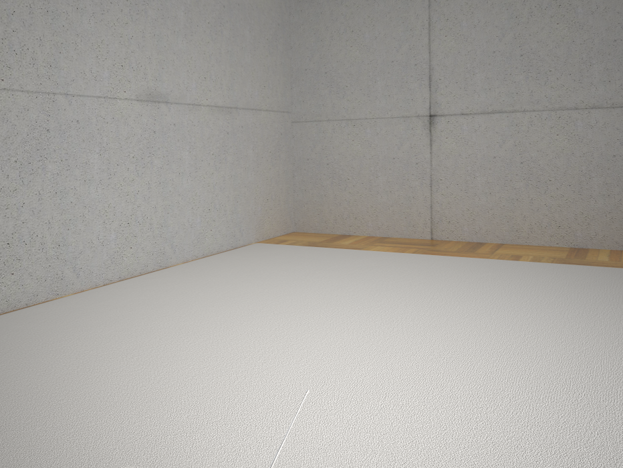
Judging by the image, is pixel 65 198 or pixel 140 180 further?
pixel 140 180

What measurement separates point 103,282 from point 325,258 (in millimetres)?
1608

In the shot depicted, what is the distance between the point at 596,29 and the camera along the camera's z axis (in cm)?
443

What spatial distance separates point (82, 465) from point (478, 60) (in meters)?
4.32

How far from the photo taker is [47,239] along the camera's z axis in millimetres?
3369

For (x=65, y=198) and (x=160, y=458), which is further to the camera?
(x=65, y=198)

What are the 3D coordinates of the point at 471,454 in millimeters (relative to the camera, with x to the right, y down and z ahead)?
(436, 596, 1680)

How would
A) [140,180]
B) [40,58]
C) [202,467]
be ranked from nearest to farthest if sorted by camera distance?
1. [202,467]
2. [40,58]
3. [140,180]

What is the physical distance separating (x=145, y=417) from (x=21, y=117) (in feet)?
6.65

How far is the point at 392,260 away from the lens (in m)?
4.37

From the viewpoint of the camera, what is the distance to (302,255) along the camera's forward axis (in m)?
4.65

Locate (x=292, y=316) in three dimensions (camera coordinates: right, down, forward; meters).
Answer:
(-0.10, 0.41, 3.01)

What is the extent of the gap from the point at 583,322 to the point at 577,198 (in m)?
2.14

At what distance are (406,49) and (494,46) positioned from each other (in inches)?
29.8

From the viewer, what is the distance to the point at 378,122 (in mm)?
5350

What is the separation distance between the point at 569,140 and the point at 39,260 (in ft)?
12.8

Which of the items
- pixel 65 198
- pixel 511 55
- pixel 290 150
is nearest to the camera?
pixel 65 198

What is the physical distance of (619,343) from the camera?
254 cm

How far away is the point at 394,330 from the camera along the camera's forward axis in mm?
2758

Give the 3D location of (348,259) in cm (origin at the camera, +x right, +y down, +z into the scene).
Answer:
(28, 19, 445)

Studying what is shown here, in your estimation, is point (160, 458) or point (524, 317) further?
point (524, 317)

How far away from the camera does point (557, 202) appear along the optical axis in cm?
475

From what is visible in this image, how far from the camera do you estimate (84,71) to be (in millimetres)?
3506
